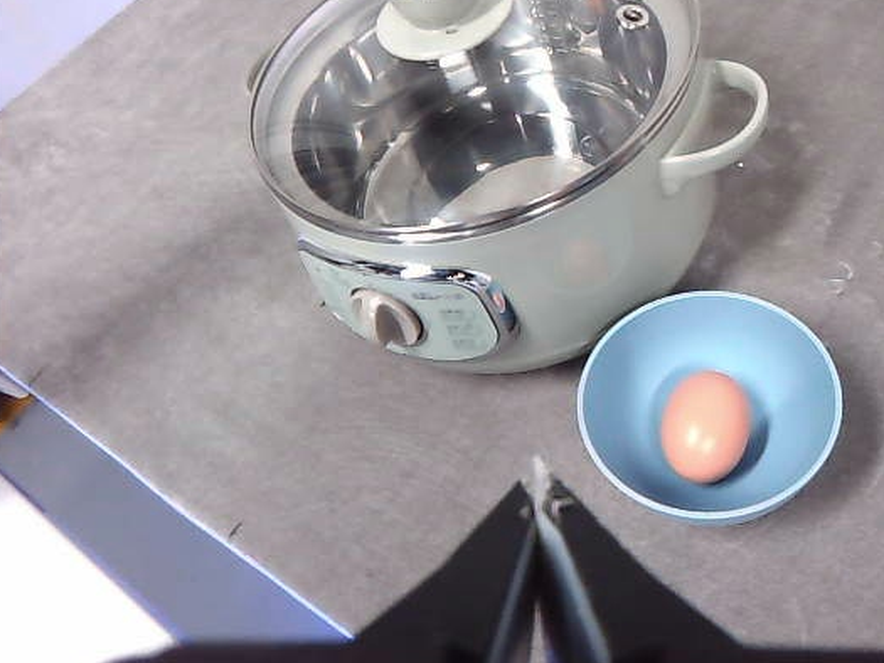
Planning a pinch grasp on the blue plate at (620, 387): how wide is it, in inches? approx. 4.7 in
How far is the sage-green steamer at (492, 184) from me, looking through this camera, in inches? approx. 20.4 in
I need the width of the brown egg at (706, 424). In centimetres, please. approx. 4.3 cm
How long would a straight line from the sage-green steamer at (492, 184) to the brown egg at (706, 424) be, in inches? approx. 9.5 in
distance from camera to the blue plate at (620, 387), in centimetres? approx. 39.5 cm
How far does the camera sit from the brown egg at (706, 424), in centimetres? approx. 36.8 cm
